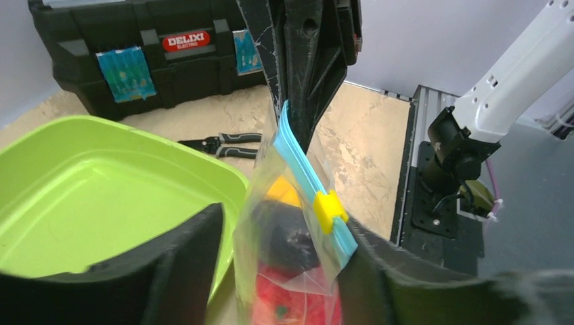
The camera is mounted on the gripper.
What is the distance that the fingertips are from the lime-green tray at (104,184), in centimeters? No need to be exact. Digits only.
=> 43
